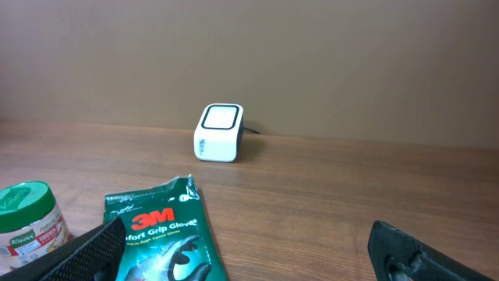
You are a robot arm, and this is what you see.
TCP approach distance the teal packet at pixel (170, 250):
14.1 cm
in-hand camera vertical offset from the gripper axis to the teal packet at pixel (170, 250):
16.9 cm down
the teal packet at pixel (170, 250) lateral offset from jaws:
9.1 cm left
